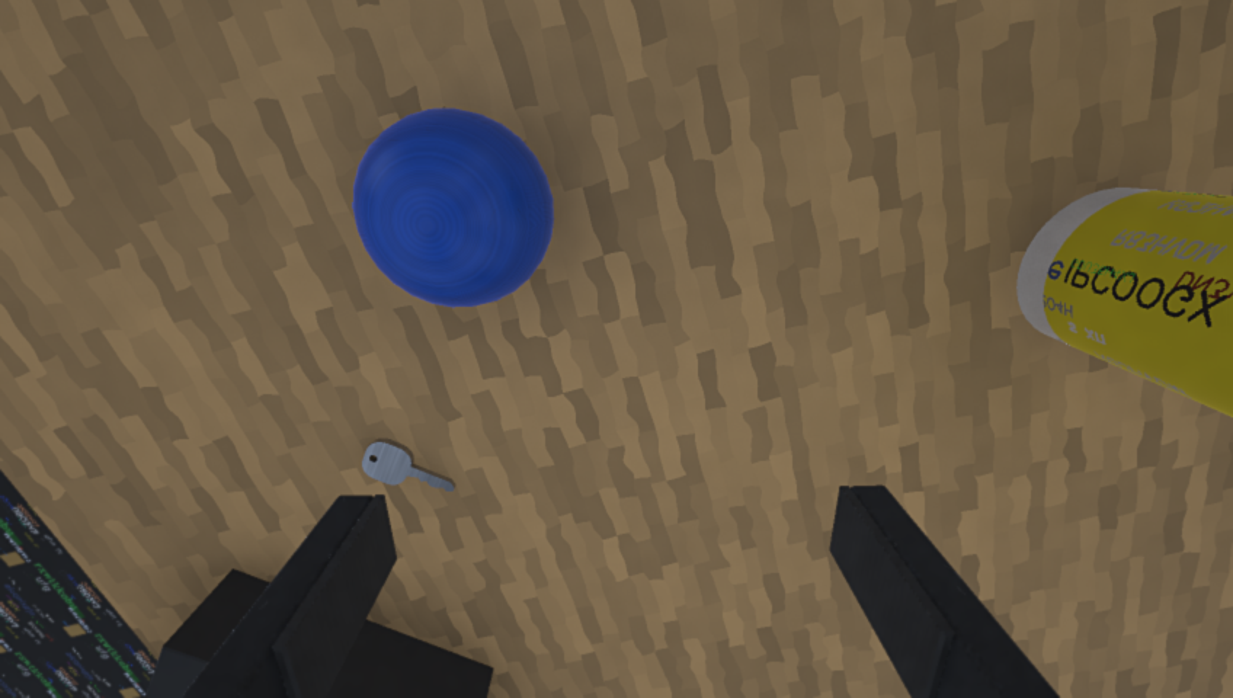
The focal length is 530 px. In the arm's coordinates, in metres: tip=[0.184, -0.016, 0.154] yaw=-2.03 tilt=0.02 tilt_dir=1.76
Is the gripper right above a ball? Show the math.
Ball: at (452, 207)
Spot straight below the gripper: (614, 339)
Gap right in the image ≈ -0.044 m
Gap up in the image ≈ 0.065 m
Image right, in the arm's axes = (cos(yaw), sin(yaw)) = (cos(-2.03), sin(-2.03)) = (-0.443, -0.896)
Image up, in the arm's axes = (-sin(yaw), cos(yaw)) = (0.896, -0.443)
Move = gap right * image right + gap up * image up = -0.044 * (-0.443, -0.896) + 0.065 * (0.896, -0.443) = (0.078, 0.011) m
Goal = tip + move = (0.184, -0.016) + (0.078, 0.011) = (0.262, -0.005) m
Length of the move = sqrt(0.078^2 + 0.011^2) = 0.079 m
Lined up (within 0.02 m)? 0.079 >= 0.02, so no
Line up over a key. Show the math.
Key: at (399, 466)
Spot straight below the gripper: (614, 339)
Gap right in the image ≈ -0.104 m
Gap up in the image ≈ -0.061 m
Image right, in the arm's axes = (cos(yaw), sin(yaw)) = (cos(-2.03), sin(-2.03)) = (-0.443, -0.896)
Image up, in the arm's axes = (-sin(yaw), cos(yaw)) = (0.896, -0.443)
Move = gap right * image right + gap up * image up = -0.104 * (-0.443, -0.896) + (-0.061) * (0.896, -0.443) = (-0.009, 0.120) m
Goal = tip + move = (0.184, -0.016) + (-0.009, 0.120) = (0.175, 0.104) m
Length of the move = sqrt((-0.009)^2 + 0.120^2) = 0.120 m
Already lined up (within 0.02 m)? 0.120 >= 0.02, so no
